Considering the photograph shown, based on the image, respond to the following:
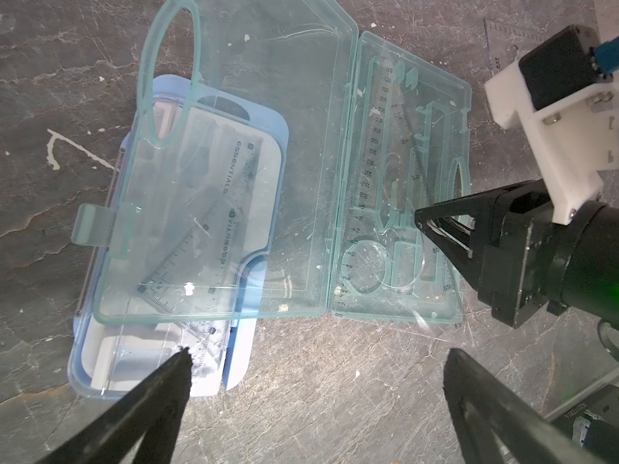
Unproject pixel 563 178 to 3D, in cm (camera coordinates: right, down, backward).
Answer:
(13.2, -2.6, -12.9)

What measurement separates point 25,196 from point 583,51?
317mm

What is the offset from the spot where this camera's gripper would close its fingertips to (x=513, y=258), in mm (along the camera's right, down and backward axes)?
(106, -34, -39)

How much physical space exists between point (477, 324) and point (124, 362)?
1.075 ft

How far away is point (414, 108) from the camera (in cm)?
27.6

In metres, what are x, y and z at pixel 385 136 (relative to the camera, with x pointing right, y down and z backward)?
(0.079, -0.092, -0.261)

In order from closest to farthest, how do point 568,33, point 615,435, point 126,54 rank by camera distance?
point 568,33 < point 126,54 < point 615,435

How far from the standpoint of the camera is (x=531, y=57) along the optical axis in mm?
129

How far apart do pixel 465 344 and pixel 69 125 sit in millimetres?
390

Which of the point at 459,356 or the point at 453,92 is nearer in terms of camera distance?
the point at 459,356

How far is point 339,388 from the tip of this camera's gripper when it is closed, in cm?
15.8

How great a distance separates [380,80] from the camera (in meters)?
0.262

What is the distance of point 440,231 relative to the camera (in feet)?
0.689

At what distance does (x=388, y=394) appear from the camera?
0.807 ft

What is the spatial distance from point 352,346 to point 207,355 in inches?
4.82

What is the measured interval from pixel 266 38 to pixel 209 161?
4.91 inches

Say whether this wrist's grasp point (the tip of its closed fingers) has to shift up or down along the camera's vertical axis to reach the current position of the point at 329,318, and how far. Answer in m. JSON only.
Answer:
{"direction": "down", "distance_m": 0.023}

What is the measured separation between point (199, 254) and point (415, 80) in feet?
0.902

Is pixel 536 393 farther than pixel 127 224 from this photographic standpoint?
Yes

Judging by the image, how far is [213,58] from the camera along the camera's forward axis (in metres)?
0.210

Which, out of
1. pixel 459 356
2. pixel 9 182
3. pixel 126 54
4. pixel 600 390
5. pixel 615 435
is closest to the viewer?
pixel 459 356

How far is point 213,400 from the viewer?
7.83 inches

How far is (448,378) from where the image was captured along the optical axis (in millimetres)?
95

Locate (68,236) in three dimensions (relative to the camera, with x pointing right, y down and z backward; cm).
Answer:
(-15.6, 0.2, -17.5)

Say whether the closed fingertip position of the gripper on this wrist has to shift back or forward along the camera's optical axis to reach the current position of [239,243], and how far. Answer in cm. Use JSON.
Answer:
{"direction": "forward", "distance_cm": 9.3}

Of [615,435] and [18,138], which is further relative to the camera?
[615,435]

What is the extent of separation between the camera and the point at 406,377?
25.3 cm
